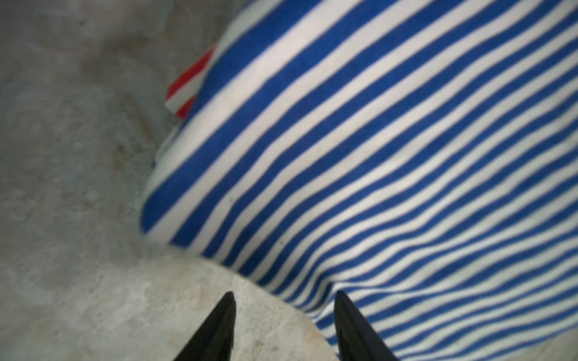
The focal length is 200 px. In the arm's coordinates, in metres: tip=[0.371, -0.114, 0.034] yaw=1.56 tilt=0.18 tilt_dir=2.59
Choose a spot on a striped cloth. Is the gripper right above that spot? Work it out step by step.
Striped cloth: at (368, 164)
Where the gripper would land: (279, 261)
Offset right in the picture ≈ 0.031 m
Offset up in the picture ≈ 0.060 m
Picture right, in the arm's axes = (cos(yaw), sin(yaw)) = (cos(1.56), sin(1.56)) = (0.011, 1.000)
Picture up, in the arm's axes = (-sin(yaw), cos(yaw)) = (-1.000, 0.011)
Move = offset right * picture right + offset up * picture up = 0.031 * (0.011, 1.000) + 0.060 * (-1.000, 0.011) = (-0.060, 0.032) m
Goal = tip + move = (0.371, -0.114) + (-0.060, 0.032) = (0.311, -0.082) m
Length of the move = sqrt((-0.060)^2 + 0.032^2) = 0.068 m
Lined up (within 0.02 m)? 0.068 >= 0.02, so no
